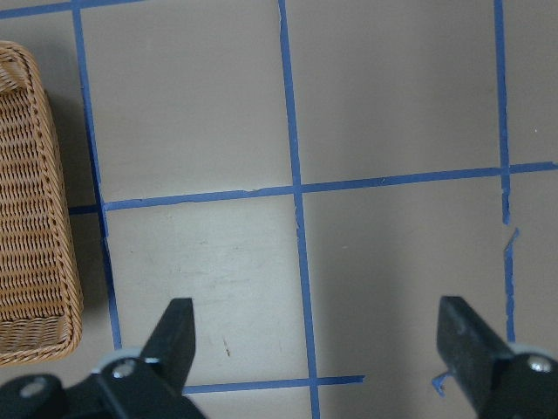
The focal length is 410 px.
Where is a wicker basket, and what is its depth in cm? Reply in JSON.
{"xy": [41, 298], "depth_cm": 49.2}
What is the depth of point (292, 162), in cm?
47.5
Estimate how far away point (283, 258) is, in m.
0.487
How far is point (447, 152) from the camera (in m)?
0.466
